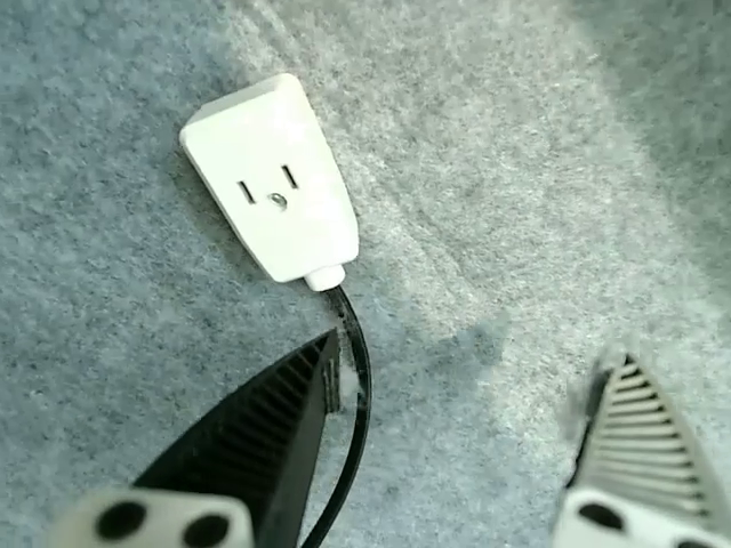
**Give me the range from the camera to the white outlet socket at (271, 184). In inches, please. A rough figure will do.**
~5 inches.

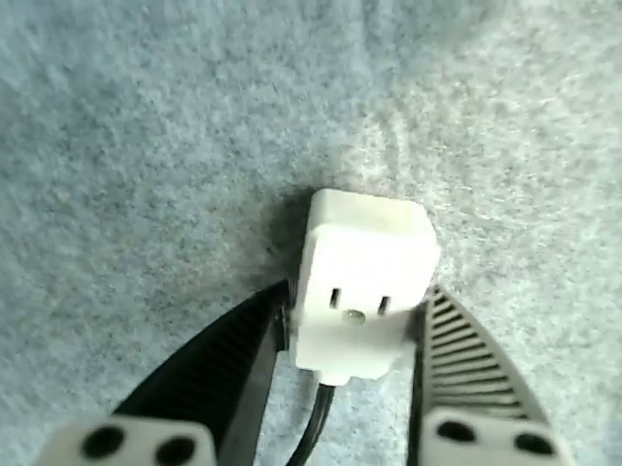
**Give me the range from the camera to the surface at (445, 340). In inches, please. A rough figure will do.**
~4 inches.

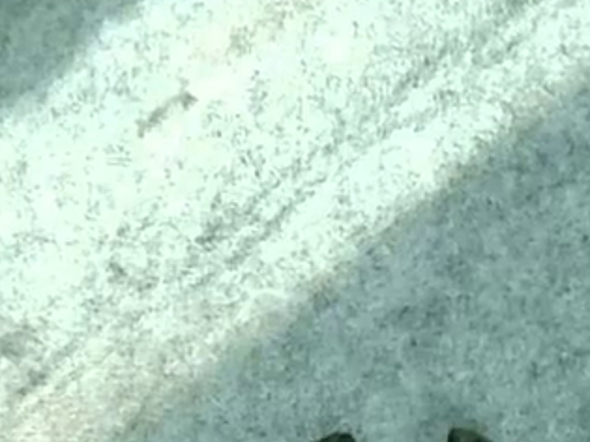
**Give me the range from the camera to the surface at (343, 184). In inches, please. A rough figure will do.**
~7 inches.

